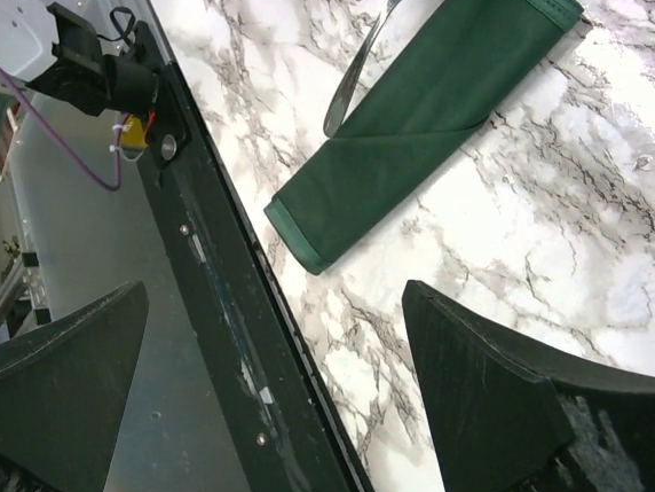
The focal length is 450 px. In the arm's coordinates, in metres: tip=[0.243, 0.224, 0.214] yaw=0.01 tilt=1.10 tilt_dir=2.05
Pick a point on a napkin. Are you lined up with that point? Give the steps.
Napkin: pixel (506, 15)
Spot straight below the gripper: (481, 270)
Gap right in the picture ≈ 0.030 m
Gap up in the picture ≈ 0.152 m
Picture right, in the arm's axes = (cos(yaw), sin(yaw)) = (cos(0.01), sin(0.01)) = (1.000, 0.010)
Picture up, in the arm's axes = (-sin(yaw), cos(yaw)) = (-0.010, 1.000)
Move = gap right × picture right + gap up × picture up = 0.030 × (1.000, 0.010) + 0.152 × (-0.010, 1.000) = (0.028, 0.152) m
New position = tip + move = (0.243, 0.224) + (0.028, 0.152) = (0.271, 0.376) m
Distance to move = √(0.028² + 0.152²) = 0.155 m
Lined up (within 0.02 m)? 0.155 ≥ 0.02, so no
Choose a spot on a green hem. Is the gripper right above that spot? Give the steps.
Green hem: pixel (307, 256)
Spot straight below the gripper: (481, 270)
Gap right in the picture ≈ -0.132 m
Gap up in the picture ≈ 0.010 m
Picture right, in the arm's axes = (cos(yaw), sin(yaw)) = (cos(0.01), sin(0.01)) = (1.000, 0.010)
Picture up, in the arm's axes = (-sin(yaw), cos(yaw)) = (-0.010, 1.000)
Move = gap right × picture right + gap up × picture up = -0.132 × (1.000, 0.010) + 0.010 × (-0.010, 1.000) = (-0.132, 0.009) m
New position = tip + move = (0.243, 0.224) + (-0.132, 0.009) = (0.111, 0.233) m
Distance to move = √((-0.132)² + 0.009²) = 0.132 m
Lined up (within 0.02 m)? 0.132 ≥ 0.02, so no
